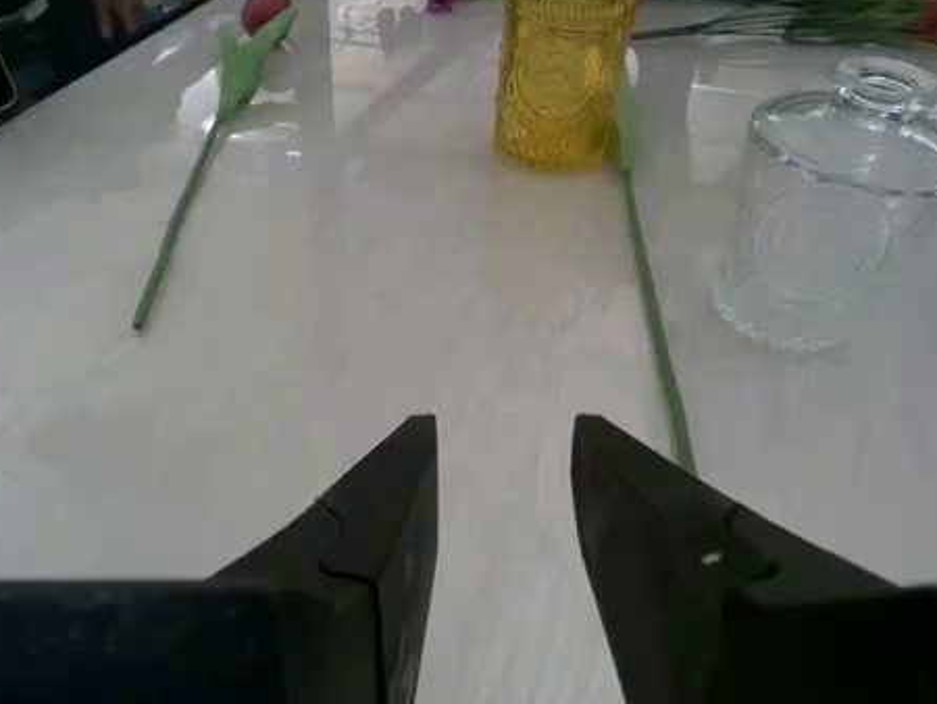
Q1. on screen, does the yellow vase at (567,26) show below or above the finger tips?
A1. above

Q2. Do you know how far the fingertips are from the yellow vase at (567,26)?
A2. approximately 26.6 cm

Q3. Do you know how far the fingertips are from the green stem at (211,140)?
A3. approximately 29.6 cm

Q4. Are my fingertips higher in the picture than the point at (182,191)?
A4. no

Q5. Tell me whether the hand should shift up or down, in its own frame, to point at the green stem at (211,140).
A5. up

